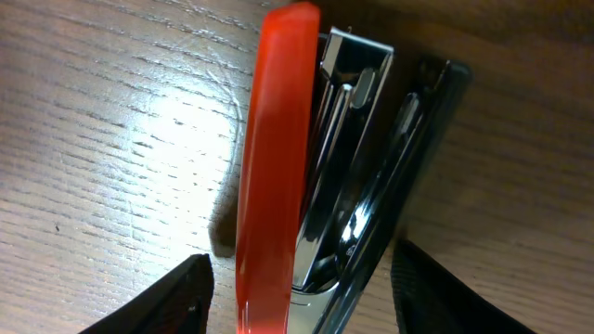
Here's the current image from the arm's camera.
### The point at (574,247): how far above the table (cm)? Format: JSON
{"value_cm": 0.0}

